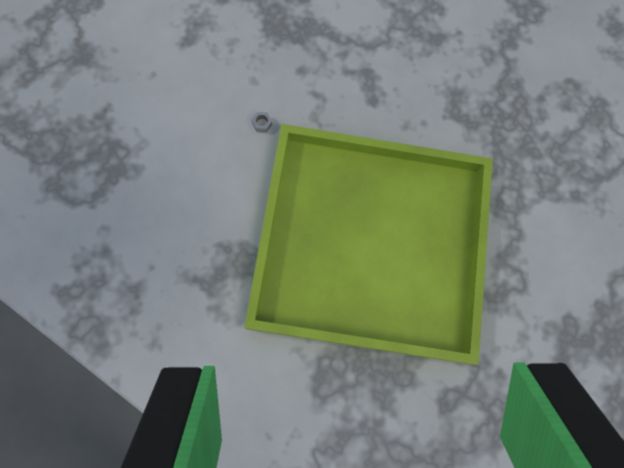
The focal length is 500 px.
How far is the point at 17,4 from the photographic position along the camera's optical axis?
1.250 feet

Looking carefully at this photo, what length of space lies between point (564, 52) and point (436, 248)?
0.196 metres

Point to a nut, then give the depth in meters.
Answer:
(259, 117), 0.366 meters

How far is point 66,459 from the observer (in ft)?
3.209

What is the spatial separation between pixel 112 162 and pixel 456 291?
25.7 centimetres

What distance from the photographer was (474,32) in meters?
0.397

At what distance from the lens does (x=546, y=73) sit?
0.392 meters

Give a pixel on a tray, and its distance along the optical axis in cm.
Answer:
(373, 246), 34.9 cm

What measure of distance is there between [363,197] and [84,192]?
195 mm

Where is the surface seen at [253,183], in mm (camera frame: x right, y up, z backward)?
(-41, 36, -358)

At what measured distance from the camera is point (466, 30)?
1.302 feet

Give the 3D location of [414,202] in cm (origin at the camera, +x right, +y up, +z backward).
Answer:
(7.3, 2.3, -35.8)

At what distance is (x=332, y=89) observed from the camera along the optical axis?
1.242 ft

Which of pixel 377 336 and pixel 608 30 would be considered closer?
pixel 377 336

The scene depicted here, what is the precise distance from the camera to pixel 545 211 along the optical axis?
36.5 cm

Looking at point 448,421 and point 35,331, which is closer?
point 448,421

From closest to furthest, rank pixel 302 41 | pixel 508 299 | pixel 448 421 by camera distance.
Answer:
pixel 448 421 < pixel 508 299 < pixel 302 41

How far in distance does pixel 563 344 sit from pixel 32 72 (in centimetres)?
42.4

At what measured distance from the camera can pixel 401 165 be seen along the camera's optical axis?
0.364 metres
